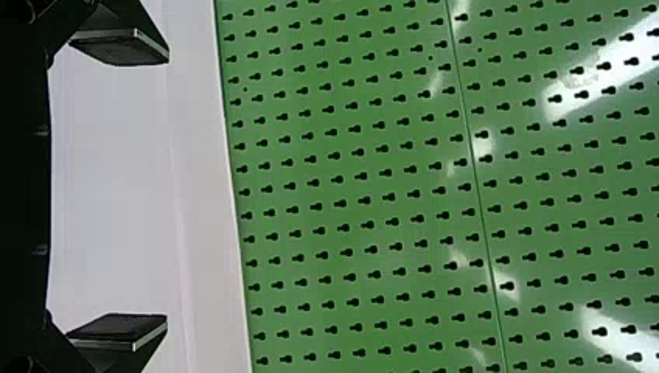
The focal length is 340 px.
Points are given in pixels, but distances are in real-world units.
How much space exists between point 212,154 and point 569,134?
68.9 cm

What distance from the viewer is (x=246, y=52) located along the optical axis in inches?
28.85

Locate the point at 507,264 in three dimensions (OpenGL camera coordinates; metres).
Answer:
(0.334, -0.143, -0.632)

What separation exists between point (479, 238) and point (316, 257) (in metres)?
0.320

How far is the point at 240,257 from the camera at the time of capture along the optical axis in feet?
2.268

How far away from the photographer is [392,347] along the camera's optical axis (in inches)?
25.27

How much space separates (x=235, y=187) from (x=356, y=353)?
1.365ft

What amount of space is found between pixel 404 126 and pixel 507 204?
248mm

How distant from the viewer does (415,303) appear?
64.5 cm

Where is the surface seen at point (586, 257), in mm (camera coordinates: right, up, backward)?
(474, -125, -615)

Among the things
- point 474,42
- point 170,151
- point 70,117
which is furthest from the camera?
point 474,42

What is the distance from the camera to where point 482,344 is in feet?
2.047

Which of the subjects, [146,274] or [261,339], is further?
[261,339]

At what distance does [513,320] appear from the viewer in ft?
2.036

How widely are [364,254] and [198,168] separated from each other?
1.148 feet

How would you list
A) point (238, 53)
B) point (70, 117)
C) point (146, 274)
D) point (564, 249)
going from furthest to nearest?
1. point (238, 53)
2. point (564, 249)
3. point (146, 274)
4. point (70, 117)

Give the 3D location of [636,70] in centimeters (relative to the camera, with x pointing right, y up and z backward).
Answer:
(58.4, 22.8, -63.5)

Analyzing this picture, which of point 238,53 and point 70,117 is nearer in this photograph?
point 70,117

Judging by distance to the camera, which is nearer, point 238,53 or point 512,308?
point 512,308

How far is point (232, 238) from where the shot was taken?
0.676m

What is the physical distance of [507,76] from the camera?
66.3cm

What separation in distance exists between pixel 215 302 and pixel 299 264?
17.6 cm

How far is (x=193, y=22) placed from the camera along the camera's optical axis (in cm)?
63.3
